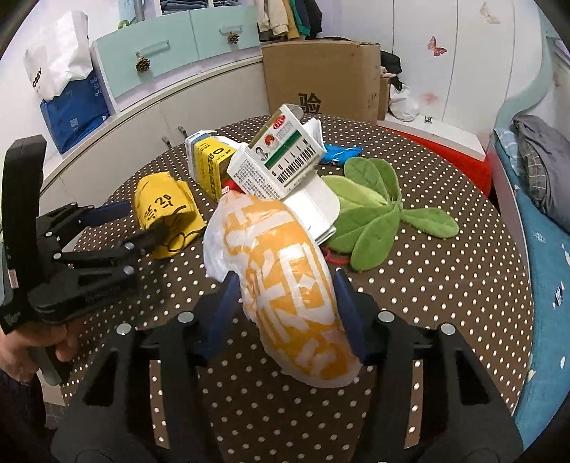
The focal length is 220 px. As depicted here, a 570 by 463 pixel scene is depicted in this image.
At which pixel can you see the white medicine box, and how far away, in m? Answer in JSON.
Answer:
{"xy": [281, 164], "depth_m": 0.154}

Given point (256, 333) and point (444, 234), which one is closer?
point (256, 333)

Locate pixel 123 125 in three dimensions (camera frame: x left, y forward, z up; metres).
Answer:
(0.467, 0.457, 0.273)

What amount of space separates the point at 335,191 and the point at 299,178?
0.05 m

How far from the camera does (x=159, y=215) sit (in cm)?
16.1

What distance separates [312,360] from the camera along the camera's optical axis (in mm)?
88

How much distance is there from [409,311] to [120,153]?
28.42 inches

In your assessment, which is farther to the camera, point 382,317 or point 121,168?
point 121,168

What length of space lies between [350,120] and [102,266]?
378 mm

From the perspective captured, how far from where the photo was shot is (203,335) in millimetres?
68

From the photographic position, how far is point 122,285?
10.5 centimetres

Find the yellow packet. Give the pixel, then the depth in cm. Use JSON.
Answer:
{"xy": [164, 210], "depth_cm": 16.4}

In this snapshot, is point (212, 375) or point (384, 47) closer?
point (212, 375)

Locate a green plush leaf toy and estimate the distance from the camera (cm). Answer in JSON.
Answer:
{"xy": [374, 210], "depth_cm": 16.4}

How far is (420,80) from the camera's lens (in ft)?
3.16

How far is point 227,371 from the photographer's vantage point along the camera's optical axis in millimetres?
114

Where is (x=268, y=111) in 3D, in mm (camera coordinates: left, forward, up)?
(84, 965, 528)

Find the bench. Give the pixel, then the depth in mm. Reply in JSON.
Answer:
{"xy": [445, 285], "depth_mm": 133}

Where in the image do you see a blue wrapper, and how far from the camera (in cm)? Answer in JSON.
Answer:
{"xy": [338, 153], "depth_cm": 24.3}

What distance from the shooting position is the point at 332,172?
0.777ft

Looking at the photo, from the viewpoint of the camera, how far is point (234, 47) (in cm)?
72.5

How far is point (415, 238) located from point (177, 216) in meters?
0.21

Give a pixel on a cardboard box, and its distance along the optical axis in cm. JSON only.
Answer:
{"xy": [321, 75], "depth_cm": 69.8}
